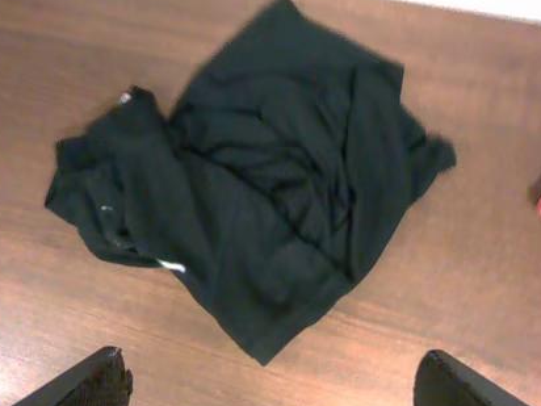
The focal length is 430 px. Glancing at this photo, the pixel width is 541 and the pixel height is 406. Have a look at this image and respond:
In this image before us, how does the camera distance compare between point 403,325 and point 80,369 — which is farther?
point 403,325

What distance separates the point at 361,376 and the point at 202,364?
17.0 centimetres

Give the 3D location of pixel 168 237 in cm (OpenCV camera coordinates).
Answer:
(-10.9, 3.7, 45.9)

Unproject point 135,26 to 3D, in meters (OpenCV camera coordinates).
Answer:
(-0.183, -0.239, 0.584)

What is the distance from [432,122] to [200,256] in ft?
1.030

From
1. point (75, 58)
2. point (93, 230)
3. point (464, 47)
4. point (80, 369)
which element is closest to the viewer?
point (80, 369)

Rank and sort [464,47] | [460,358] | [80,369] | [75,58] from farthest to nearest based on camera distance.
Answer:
[75,58], [464,47], [460,358], [80,369]

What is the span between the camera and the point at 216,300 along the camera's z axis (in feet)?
1.506

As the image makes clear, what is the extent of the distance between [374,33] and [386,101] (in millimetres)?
103

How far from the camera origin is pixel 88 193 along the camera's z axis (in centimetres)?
47.3

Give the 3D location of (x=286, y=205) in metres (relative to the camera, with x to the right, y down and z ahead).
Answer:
(0.018, 0.003, 0.477)

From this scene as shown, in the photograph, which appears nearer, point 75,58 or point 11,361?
point 11,361

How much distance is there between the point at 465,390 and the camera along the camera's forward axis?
0.238ft

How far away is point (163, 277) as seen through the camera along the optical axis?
0.488m

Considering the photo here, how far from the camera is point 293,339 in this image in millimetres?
457

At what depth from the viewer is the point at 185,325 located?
0.471 m

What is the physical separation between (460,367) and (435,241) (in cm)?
41.8

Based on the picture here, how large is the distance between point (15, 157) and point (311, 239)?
395 millimetres

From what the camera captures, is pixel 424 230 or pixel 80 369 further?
pixel 424 230

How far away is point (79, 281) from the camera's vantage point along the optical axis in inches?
19.50

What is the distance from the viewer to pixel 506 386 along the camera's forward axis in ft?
1.397

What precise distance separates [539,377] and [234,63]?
0.494m

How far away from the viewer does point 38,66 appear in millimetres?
581
